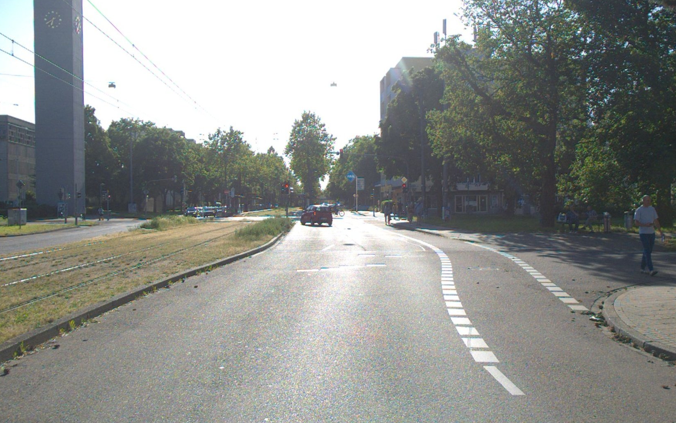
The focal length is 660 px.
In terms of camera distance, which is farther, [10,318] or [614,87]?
[614,87]

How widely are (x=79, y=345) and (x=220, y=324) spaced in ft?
6.11

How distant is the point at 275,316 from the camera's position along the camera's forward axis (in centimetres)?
941

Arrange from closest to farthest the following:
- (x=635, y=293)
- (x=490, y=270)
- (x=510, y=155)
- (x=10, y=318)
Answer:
(x=10, y=318) → (x=635, y=293) → (x=490, y=270) → (x=510, y=155)

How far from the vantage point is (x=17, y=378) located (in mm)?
6023

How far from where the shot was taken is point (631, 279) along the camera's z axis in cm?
1390

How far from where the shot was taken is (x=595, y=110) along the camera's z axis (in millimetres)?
36037

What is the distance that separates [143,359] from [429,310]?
469cm

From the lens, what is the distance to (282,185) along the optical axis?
2287 inches

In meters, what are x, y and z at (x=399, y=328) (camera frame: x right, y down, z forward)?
(0.79, 1.42, 8.51)

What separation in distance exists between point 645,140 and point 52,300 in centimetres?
2914

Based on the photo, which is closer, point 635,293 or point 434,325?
point 434,325

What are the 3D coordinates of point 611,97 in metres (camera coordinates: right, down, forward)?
(13.37, -5.30, 31.99)

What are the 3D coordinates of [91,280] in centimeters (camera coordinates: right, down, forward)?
(-471, 126, 1286)

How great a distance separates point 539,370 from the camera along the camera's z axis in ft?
21.4

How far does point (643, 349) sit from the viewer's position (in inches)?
292

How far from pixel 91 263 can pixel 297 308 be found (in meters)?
9.33

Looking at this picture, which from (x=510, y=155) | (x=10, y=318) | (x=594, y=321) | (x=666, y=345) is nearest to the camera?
(x=666, y=345)

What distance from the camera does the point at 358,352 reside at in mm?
7162

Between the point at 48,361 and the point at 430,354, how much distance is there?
383 centimetres

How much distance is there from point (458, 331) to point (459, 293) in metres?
3.37

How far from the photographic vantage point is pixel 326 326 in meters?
8.53

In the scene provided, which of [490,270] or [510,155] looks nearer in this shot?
[490,270]
